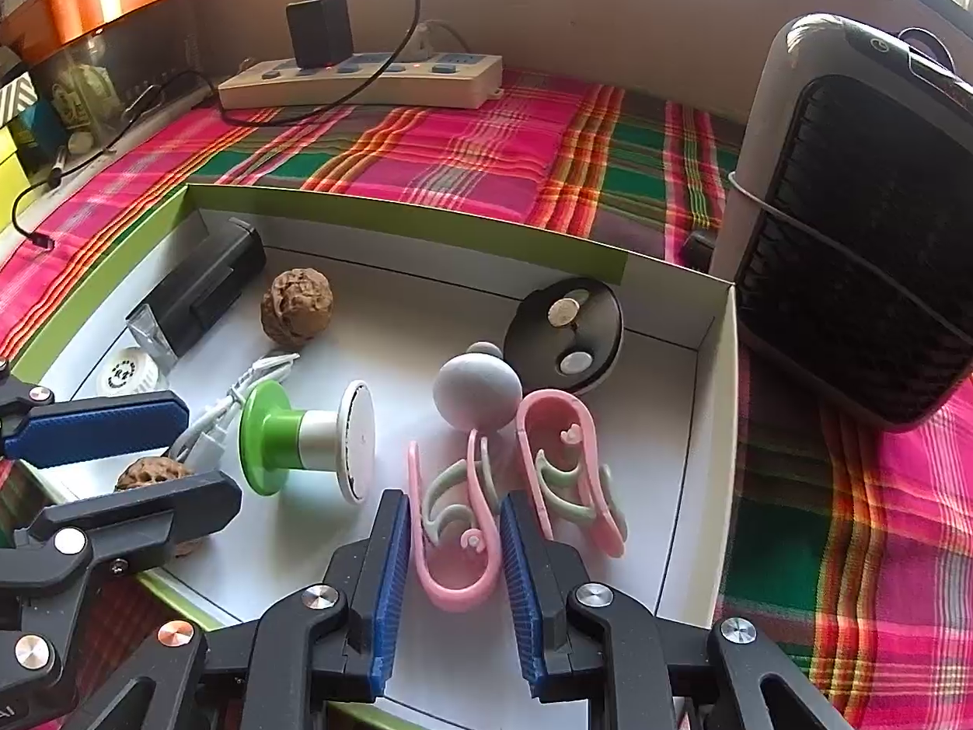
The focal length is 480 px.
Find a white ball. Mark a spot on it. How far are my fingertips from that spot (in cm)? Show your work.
Where the fingertips would meet: at (454, 516), depth ≈ 12.9 cm
White ball: at (477, 391), depth ≈ 13.3 cm
Ahead = object depth - fingertip depth = 13.3 - 12.9 = 0.4 cm
Right of the fingertips ≈ 0.6 cm
Down from the fingertips ≈ -3.5 cm
Distance = √(ahead² + right² + down²) = √(0.4² + 0.6² + (-3.5)²) = 3.6 cm
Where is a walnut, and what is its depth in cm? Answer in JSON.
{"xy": [296, 310], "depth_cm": 15.3}
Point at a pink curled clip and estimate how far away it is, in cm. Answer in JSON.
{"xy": [482, 538], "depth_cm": 11.2}
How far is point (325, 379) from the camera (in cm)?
16.2
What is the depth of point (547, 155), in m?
0.258
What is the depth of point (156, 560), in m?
0.088
